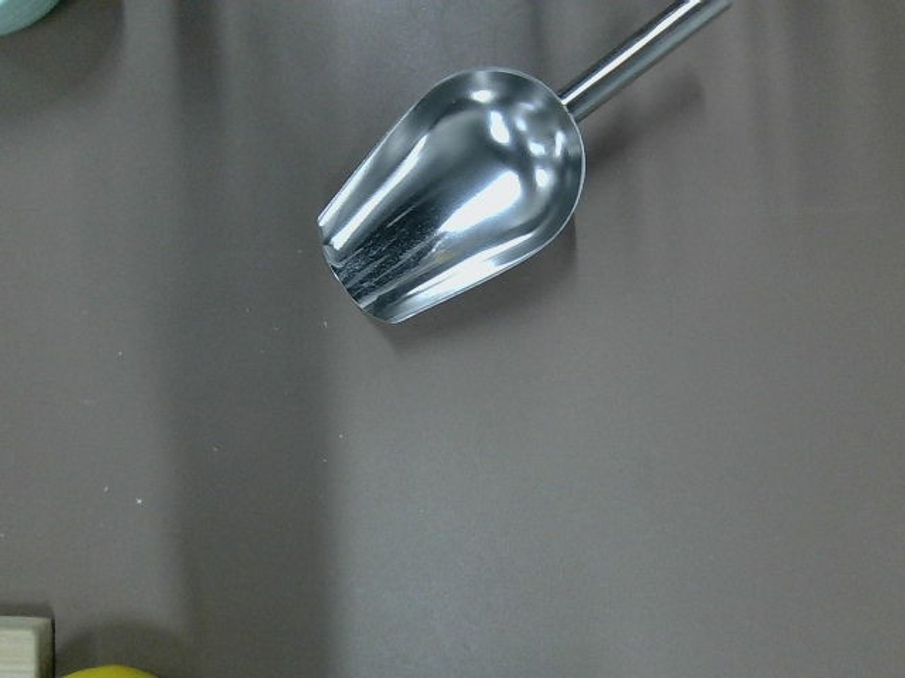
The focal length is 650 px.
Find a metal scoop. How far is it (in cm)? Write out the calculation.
Position in the image: (470, 184)
Edges: (464, 72), (581, 189)
Apparent size = √((581 − 464)² + (189 − 72)²) = 165 px
Actual size ≈ 8.2 cm
Distance = focal length × actual size / apparent size = 650 × 8.2 / 165 = 32.3 cm
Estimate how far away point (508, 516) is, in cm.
36.8
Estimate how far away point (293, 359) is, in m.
0.366
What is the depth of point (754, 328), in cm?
36.7
